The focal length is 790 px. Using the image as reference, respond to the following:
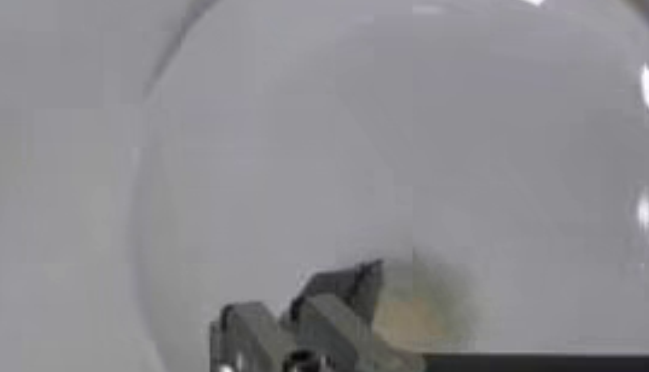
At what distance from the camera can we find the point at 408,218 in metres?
0.44

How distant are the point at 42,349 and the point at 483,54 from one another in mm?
274

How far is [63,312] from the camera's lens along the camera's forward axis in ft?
1.49

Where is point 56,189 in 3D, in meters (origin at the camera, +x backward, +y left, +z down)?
(-0.446, 0.133, 0.000)

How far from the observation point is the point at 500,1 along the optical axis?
0.41m

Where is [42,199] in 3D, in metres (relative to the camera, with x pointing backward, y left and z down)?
(-0.447, 0.140, 0.005)

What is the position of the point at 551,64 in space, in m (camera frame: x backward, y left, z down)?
(-0.416, -0.123, -0.066)

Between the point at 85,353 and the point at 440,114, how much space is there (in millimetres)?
221

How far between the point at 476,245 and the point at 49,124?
231 millimetres

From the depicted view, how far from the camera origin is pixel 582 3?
15.76 inches

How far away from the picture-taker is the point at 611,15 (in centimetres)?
39.8

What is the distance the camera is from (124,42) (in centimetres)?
43.5

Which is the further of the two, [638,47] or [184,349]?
[184,349]

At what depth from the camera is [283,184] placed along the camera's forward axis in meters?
0.44

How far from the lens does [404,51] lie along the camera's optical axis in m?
0.42

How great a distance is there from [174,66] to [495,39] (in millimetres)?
167

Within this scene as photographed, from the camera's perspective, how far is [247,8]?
16.38 inches

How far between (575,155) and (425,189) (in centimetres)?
8.6

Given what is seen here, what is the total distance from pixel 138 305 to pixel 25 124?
0.11 meters
